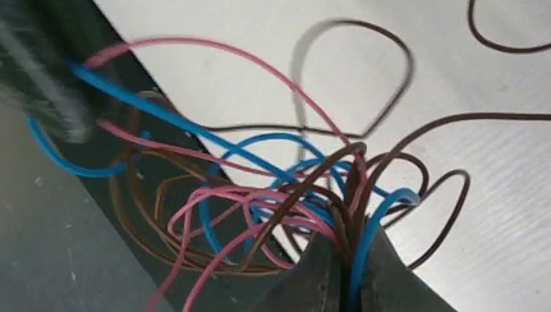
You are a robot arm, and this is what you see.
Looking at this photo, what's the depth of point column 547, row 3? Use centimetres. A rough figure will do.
22 cm
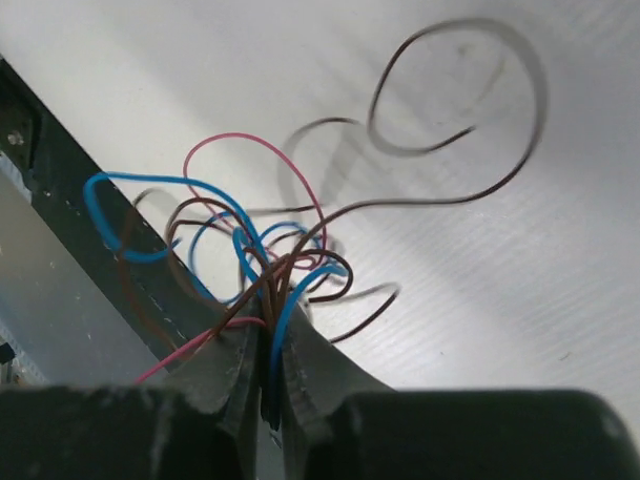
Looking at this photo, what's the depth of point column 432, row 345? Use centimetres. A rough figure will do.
25 cm
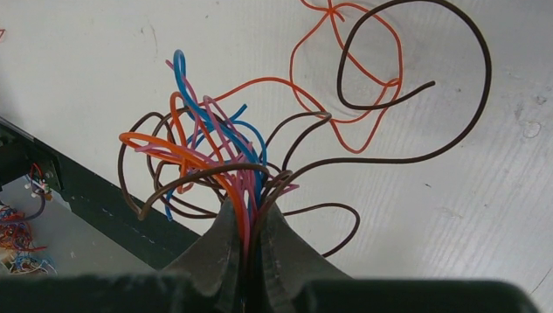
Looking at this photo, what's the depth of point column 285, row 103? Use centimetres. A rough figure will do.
30 cm
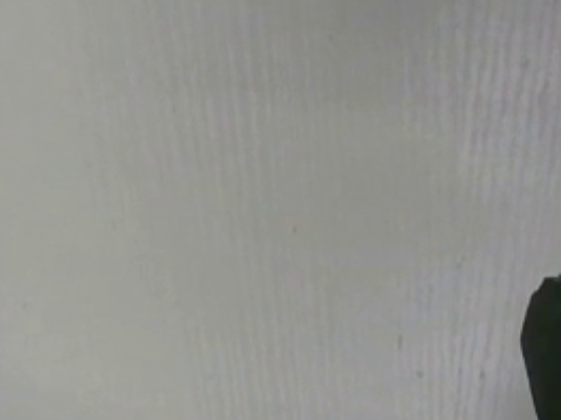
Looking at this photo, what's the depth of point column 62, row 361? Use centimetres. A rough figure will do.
38 cm
